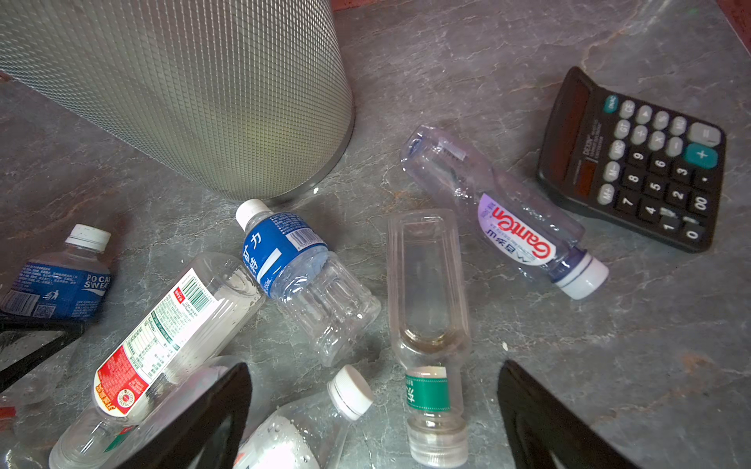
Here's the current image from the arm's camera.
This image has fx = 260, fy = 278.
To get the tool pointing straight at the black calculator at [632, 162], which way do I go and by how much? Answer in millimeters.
right: 226, up: 33
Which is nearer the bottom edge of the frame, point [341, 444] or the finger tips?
point [341, 444]
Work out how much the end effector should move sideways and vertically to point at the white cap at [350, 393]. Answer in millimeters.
left: 13, down: 97
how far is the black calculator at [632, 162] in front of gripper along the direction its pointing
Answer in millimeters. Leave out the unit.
161
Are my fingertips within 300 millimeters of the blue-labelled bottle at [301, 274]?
yes
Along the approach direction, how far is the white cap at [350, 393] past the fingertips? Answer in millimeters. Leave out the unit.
58
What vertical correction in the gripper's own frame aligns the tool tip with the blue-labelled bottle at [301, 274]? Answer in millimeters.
down: 36
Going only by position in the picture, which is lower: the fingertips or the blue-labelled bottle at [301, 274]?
the fingertips
